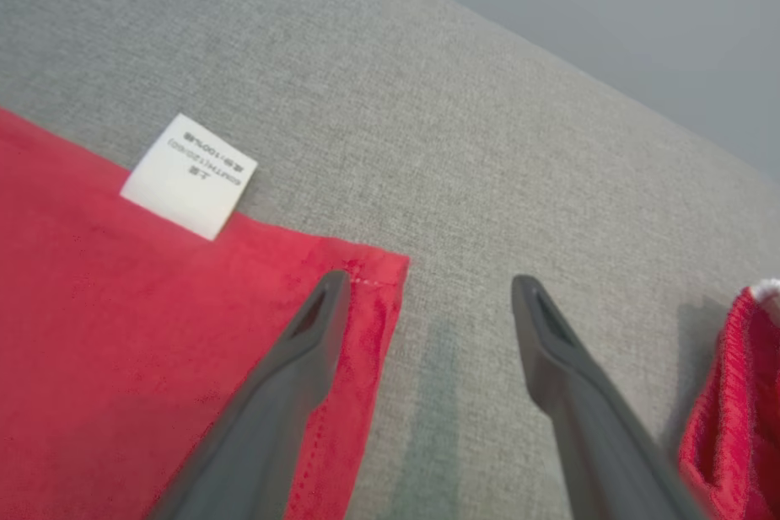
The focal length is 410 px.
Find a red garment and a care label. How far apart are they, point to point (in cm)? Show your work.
Red garment: at (88, 324), depth: about 9.9 cm
Care label: at (190, 176), depth: about 11.4 cm
Gap in the image plane: about 4.3 cm
Depth gap = 11.4 - 9.9 = 1.5 cm
Distance = sqrt(gap in the image plane^2 + depth gap^2) = sqrt(4.3^2 + 1.5^2) = 4.6 cm
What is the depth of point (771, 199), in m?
0.285
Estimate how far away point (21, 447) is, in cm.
8.6
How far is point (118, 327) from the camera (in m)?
0.101
